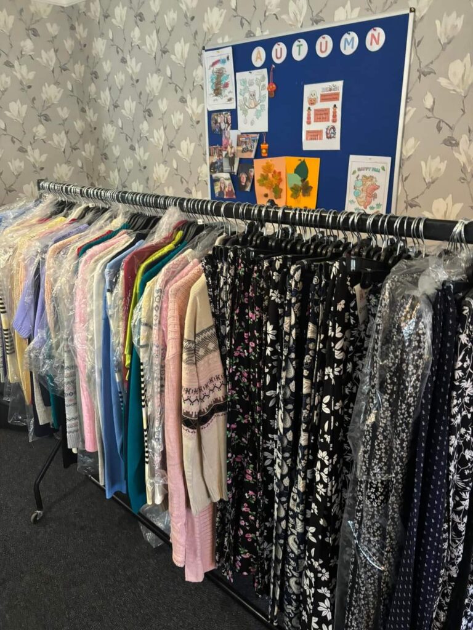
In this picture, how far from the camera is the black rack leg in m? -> Around 2.56 meters.
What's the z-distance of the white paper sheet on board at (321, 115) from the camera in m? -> Around 2.62 meters.
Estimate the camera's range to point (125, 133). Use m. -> It's roughly 3.59 meters from the lens.
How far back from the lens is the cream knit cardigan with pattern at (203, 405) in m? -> Somewhere near 1.74 meters.
